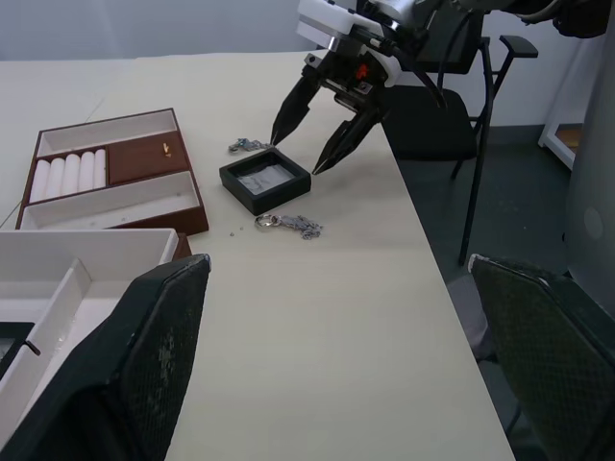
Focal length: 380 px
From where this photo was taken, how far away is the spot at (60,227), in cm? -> 35.1 cm, roughly.
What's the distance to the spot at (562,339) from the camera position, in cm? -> The depth is 6.7 cm.
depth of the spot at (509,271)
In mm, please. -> 84 mm.
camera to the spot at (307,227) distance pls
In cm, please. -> About 34.6 cm.
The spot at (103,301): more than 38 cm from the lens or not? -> nope
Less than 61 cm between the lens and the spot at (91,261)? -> yep
